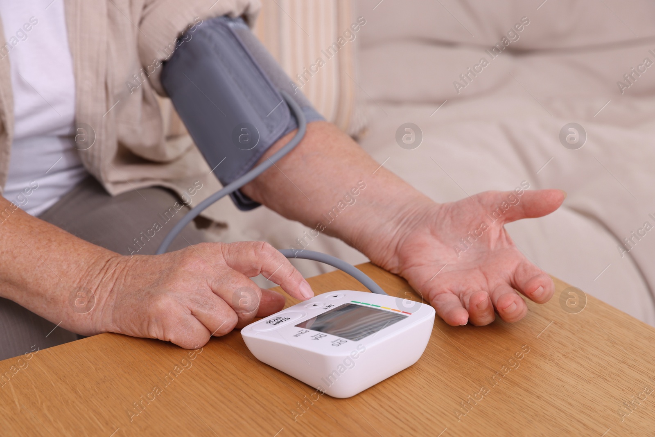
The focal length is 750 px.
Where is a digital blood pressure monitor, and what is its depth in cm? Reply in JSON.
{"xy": [343, 340], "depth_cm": 46.3}
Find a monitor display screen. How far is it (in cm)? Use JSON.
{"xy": [352, 322], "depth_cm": 48.7}
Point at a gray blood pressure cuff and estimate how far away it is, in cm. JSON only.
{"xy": [231, 98], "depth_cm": 69.0}
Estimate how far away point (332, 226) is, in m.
0.684
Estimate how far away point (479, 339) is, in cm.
52.9
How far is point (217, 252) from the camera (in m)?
0.535
